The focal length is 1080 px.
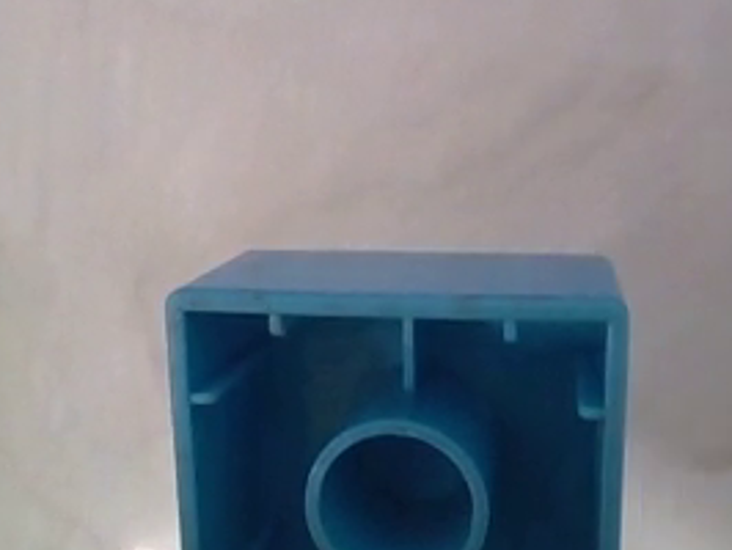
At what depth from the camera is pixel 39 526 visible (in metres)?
0.185

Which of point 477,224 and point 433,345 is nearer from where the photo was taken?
point 433,345

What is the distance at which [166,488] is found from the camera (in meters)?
0.178

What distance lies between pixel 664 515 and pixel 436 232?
53mm

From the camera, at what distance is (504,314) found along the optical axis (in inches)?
2.89

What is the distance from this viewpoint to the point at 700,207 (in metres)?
0.155

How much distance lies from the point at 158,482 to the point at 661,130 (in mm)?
97

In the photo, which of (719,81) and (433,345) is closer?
(433,345)

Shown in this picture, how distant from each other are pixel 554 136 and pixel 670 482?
0.053 meters

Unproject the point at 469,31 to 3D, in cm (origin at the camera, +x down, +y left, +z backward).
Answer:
(-3.8, -1.6, -16.5)

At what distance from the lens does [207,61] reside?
0.177 meters

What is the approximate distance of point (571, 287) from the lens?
7.6cm

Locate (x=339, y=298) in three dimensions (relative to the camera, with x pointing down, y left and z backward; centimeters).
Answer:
(0.2, 0.2, -7.5)

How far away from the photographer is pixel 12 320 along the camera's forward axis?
18.7 centimetres

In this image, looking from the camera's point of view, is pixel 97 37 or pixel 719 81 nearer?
pixel 719 81

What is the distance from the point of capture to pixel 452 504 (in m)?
0.087

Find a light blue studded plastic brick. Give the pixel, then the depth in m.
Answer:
(397,523), 0.086 m
